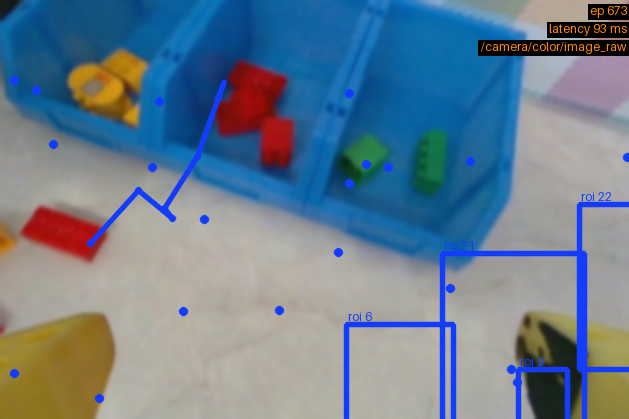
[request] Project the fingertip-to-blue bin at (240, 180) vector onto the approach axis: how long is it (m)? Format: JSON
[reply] {"value_m": 0.268}
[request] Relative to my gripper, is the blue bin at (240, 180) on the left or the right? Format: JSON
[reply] {"value": "left"}
